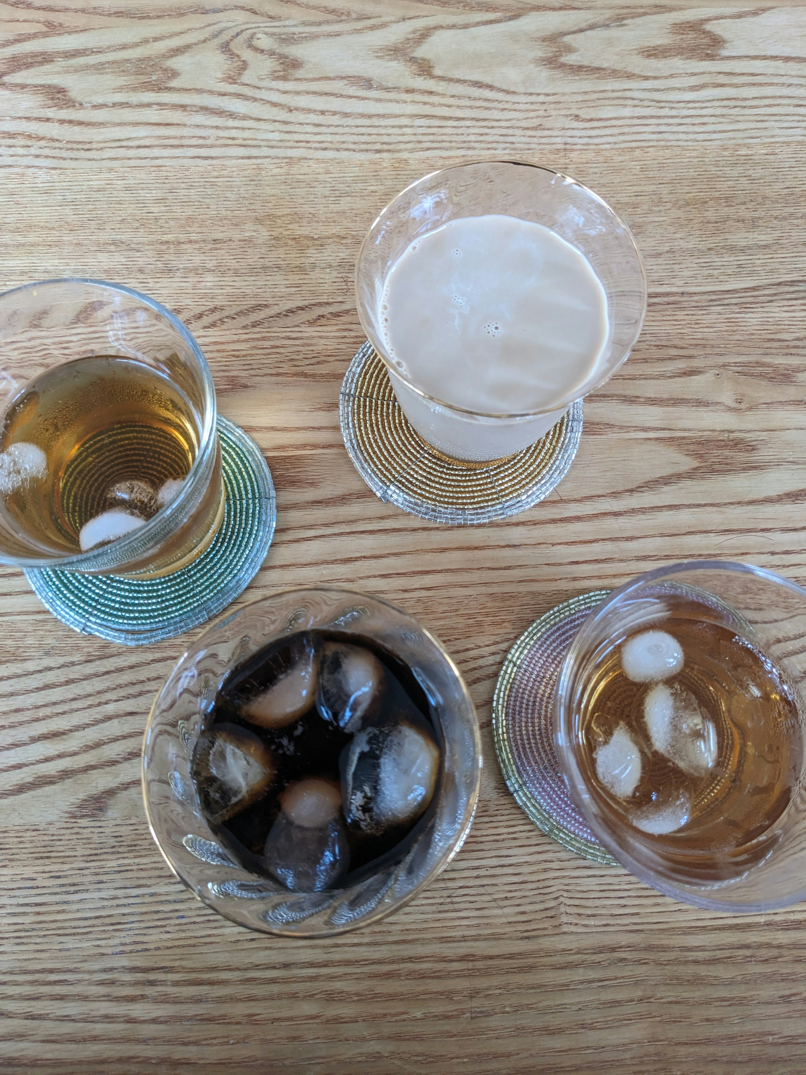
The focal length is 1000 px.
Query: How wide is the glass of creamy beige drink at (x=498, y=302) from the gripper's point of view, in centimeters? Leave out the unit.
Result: 8.9
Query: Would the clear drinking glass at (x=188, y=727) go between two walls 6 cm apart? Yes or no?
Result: no
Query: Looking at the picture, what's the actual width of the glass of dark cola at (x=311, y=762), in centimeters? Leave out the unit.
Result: 9.4
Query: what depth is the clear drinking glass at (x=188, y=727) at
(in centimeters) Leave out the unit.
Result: 28.4
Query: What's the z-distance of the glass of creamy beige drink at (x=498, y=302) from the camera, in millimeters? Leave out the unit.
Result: 315
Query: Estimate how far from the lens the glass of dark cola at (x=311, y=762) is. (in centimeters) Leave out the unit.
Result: 29.0
